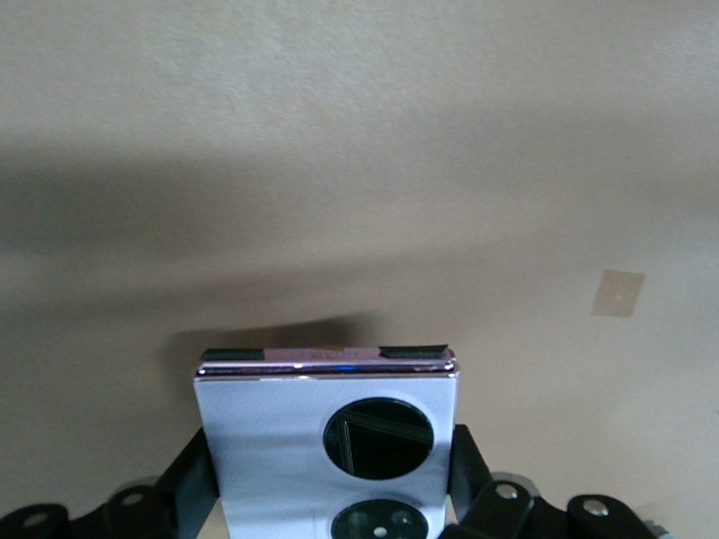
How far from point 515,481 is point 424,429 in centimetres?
2.8

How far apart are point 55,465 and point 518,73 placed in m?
0.214

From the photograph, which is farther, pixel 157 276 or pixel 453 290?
pixel 453 290

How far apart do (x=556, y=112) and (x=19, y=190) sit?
0.605 feet

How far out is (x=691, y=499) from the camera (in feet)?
0.987

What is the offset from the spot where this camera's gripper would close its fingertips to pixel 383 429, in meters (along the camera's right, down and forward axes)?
(0.016, -0.016, -0.036)

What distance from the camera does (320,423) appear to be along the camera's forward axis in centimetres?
12.8

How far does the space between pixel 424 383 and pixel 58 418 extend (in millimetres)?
120

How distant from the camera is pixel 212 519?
0.567ft

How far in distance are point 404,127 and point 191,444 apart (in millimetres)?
127

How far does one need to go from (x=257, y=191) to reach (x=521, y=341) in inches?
5.37

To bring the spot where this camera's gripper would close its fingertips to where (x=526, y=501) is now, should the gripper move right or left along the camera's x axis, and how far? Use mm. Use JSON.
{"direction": "right", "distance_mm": 50}

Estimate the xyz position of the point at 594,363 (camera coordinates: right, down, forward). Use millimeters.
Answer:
(120, 46, 224)

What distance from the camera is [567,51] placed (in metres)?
0.165

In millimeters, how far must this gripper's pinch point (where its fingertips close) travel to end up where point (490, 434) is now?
89

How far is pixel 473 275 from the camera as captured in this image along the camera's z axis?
18.1cm

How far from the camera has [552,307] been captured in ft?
0.662

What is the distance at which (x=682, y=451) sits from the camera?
0.278 meters

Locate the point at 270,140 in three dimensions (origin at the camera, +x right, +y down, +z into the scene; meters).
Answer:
(-0.030, -0.043, 0.139)

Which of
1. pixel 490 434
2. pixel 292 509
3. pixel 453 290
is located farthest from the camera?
pixel 490 434

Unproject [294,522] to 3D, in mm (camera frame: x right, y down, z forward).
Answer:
(-23, 82, 144)

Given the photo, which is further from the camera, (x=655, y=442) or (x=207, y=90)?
(x=655, y=442)

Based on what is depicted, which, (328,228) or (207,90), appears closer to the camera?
(207,90)

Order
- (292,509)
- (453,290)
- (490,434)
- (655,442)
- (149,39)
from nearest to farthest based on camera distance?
(149,39)
(292,509)
(453,290)
(490,434)
(655,442)

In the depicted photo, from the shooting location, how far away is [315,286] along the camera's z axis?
159mm

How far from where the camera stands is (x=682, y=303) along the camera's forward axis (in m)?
0.233

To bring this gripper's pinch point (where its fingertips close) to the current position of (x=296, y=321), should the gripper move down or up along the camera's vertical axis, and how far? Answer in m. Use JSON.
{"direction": "up", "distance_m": 0.045}
